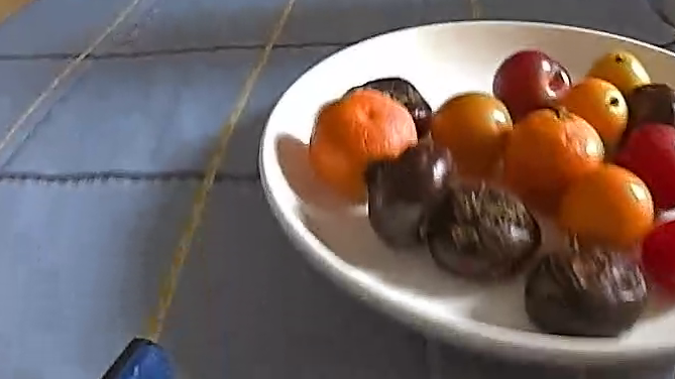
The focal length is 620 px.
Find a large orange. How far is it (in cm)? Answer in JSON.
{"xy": [552, 149], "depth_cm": 25.0}
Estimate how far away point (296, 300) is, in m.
0.23
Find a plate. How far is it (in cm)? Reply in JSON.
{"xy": [440, 57], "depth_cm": 36.0}
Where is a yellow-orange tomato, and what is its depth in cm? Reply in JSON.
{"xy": [591, 99], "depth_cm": 27.8}
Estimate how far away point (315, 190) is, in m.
0.26
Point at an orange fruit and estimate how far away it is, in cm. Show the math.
Pixel: (361, 126)
Opposite edges: (320, 178), (392, 99)
Size in the image = √((392 - 320)² + (178 - 99)²) = 107 px
Actual size ≈ 4.5 cm
Depth = focal length · actual size / size in the image = 620 · 4.5 / 107 = 26.1 cm
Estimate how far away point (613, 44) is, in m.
0.36
